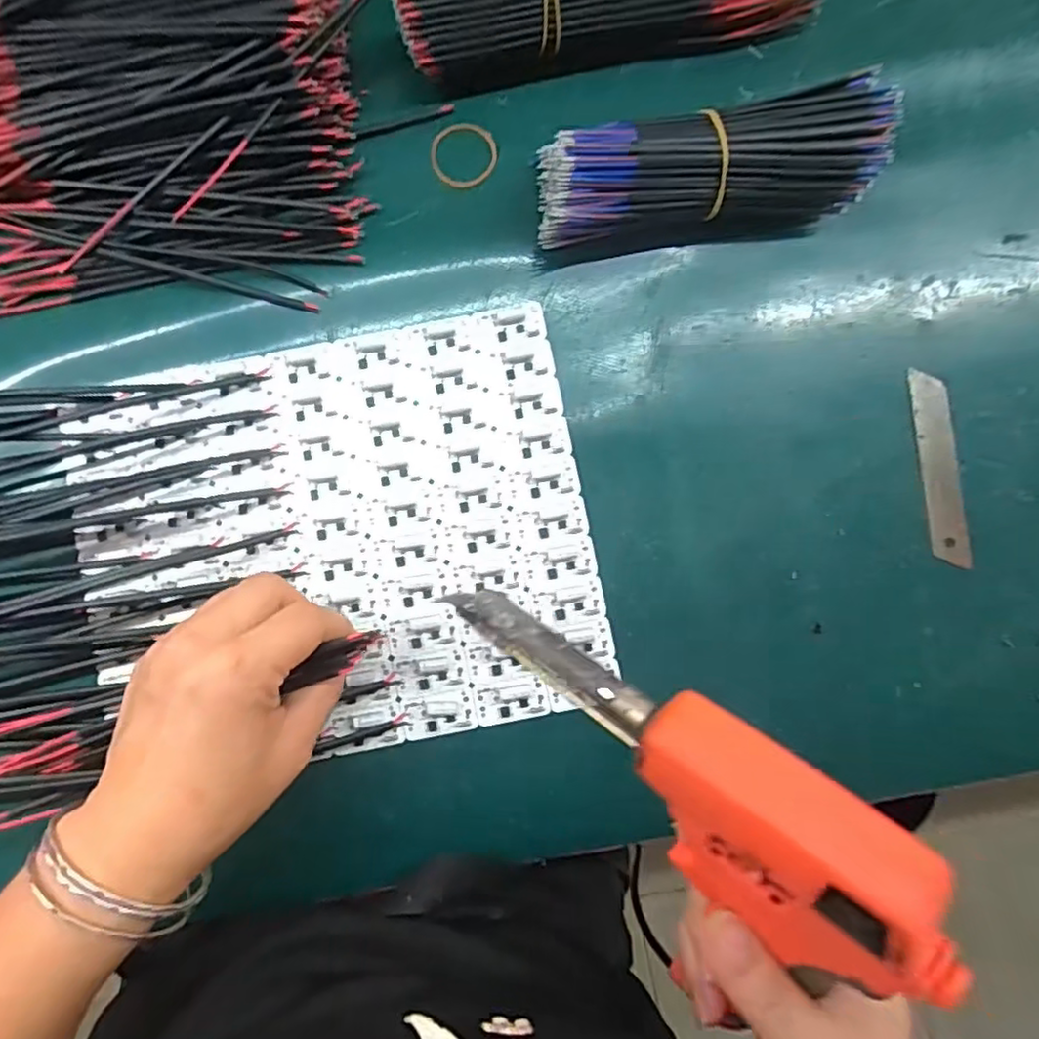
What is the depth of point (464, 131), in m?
0.329
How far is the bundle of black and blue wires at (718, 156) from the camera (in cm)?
30.3
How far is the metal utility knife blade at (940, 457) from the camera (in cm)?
31.4
